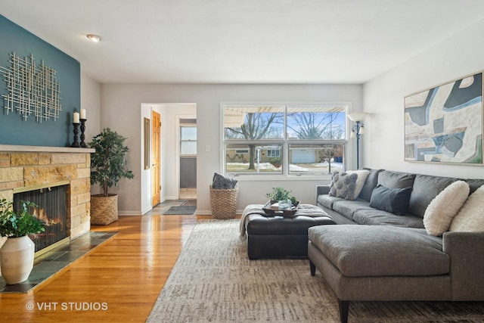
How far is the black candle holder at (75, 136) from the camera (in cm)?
389.6
